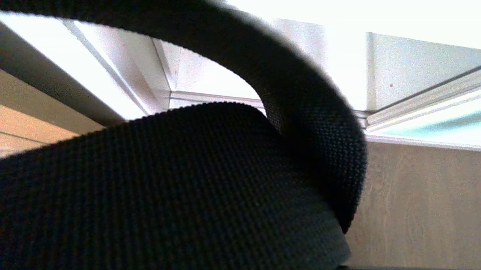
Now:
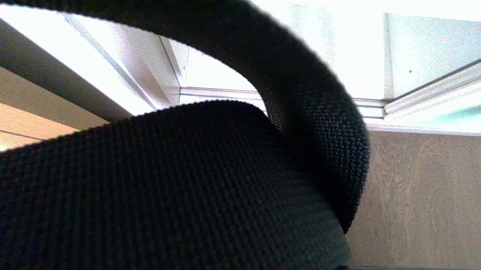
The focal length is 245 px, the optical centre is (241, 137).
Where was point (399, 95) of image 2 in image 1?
[381, 107]
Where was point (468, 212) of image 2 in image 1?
[441, 220]
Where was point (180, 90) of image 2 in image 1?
[170, 94]
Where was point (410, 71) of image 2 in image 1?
[391, 85]
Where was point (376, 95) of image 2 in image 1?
[359, 107]
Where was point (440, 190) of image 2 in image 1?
[416, 199]
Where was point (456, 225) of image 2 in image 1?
[430, 232]
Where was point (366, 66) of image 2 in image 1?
[351, 78]
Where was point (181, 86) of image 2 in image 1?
[171, 90]
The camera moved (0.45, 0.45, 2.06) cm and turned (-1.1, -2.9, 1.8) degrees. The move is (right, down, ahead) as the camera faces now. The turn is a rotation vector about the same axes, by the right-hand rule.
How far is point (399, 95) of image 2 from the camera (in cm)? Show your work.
Same point in image 1: (381, 107)
Lens distortion: small
With the camera's turn undone = (381, 107) rotated by (1.1, 2.9, -1.8) degrees = (397, 96)
Shift in x = 397 − 399 = -2 px, too small to triangulate
Estimated depth ≈ 86.0 cm
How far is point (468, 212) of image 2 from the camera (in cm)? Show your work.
Same point in image 1: (441, 220)
Lens distortion: small
With the camera's turn undone = (441, 220) rotated by (1.1, 2.9, -1.8) degrees = (464, 212)
Shift in x = 464 − 468 = -4 px, too small to triangulate
Estimated depth ≈ 93.7 cm
